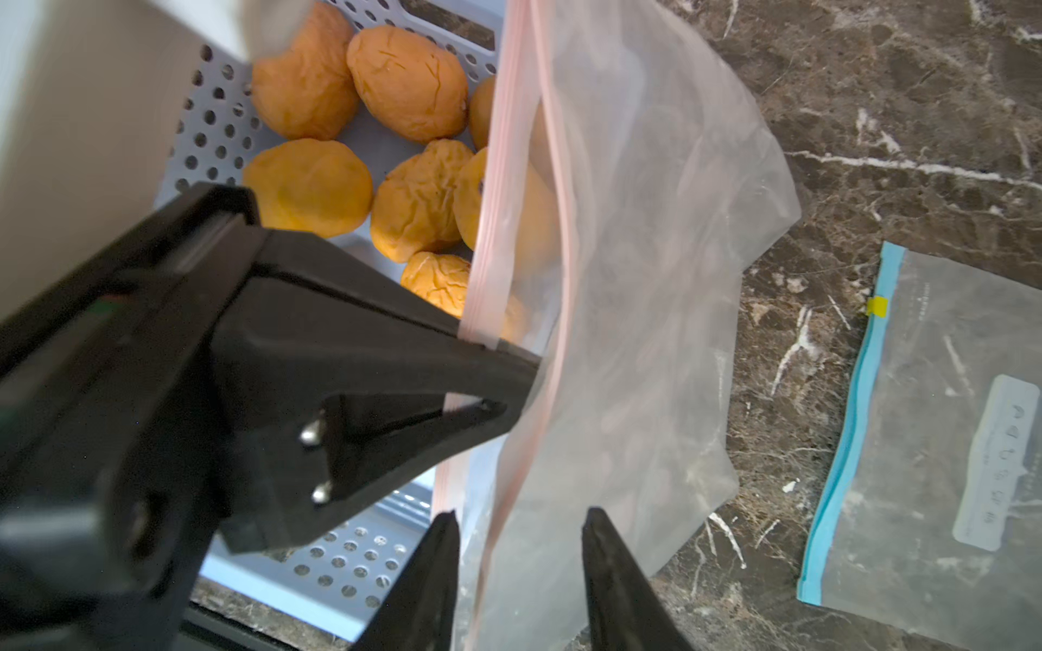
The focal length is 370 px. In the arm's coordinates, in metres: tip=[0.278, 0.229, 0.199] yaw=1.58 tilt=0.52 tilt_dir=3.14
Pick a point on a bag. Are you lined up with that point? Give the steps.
Bag: at (924, 548)
Spot straight below the gripper: (519, 408)
Offset right in the image ≈ 0.314 m
Offset up in the image ≈ -0.099 m
Image right, in the arm's axes = (cos(yaw), sin(yaw)) = (cos(1.58), sin(1.58)) = (-0.009, 1.000)
Image up, in the arm's axes = (-sin(yaw), cos(yaw)) = (-1.000, -0.009)
Move = offset right · image right + offset up · image up = 0.314 · (-0.009, 1.000) + (-0.099) · (-1.000, -0.009) = (0.096, 0.315) m
Target = tip + move = (0.278, 0.229) + (0.096, 0.315) = (0.374, 0.544) m
Length of the move = √(0.096² + 0.315²) = 0.329 m
Lined up (within 0.02 m)? 0.329 ≥ 0.02, so no
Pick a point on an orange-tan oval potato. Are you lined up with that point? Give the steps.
Orange-tan oval potato: at (410, 77)
Spot straight below the gripper: (519, 408)
Offset right in the image ≈ -0.069 m
Offset up in the image ≈ 0.200 m
Image right, in the arm's axes = (cos(yaw), sin(yaw)) = (cos(1.58), sin(1.58)) = (-0.009, 1.000)
Image up, in the arm's axes = (-sin(yaw), cos(yaw)) = (-1.000, -0.009)
Move = offset right · image right + offset up · image up = -0.069 · (-0.009, 1.000) + 0.200 · (-1.000, -0.009) = (-0.199, -0.071) m
Target = tip + move = (0.278, 0.229) + (-0.199, -0.071) = (0.079, 0.158) m
Length of the move = √((-0.199)² + (-0.071)²) = 0.211 m
Lined up (within 0.02 m)? 0.211 ≥ 0.02, so no
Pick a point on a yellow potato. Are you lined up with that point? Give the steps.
Yellow potato: at (414, 224)
Spot straight below the gripper: (519, 408)
Offset right in the image ≈ -0.069 m
Offset up in the image ≈ 0.118 m
Image right, in the arm's axes = (cos(yaw), sin(yaw)) = (cos(1.58), sin(1.58)) = (-0.009, 1.000)
Image up, in the arm's axes = (-sin(yaw), cos(yaw)) = (-1.000, -0.009)
Move = offset right · image right + offset up · image up = -0.069 · (-0.009, 1.000) + 0.118 · (-1.000, -0.009) = (-0.117, -0.070) m
Target = tip + move = (0.278, 0.229) + (-0.117, -0.070) = (0.161, 0.159) m
Length of the move = √((-0.117)² + (-0.070)²) = 0.136 m
Lined up (within 0.02 m)? 0.136 ≥ 0.02, so no
